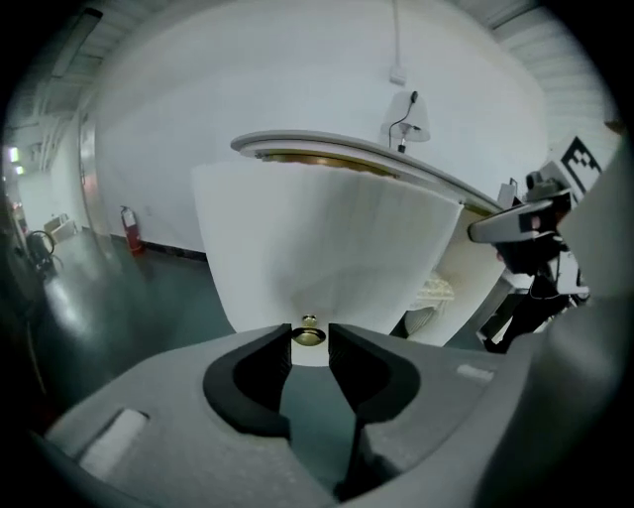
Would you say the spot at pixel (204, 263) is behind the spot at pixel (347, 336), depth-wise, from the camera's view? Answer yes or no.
yes
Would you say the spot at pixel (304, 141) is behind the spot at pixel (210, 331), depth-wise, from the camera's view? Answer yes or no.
no
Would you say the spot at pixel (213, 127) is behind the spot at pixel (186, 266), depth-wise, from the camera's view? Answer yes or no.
no
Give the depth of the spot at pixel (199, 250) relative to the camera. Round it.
98 centimeters
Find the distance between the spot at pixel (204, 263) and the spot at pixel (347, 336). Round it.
128 centimeters
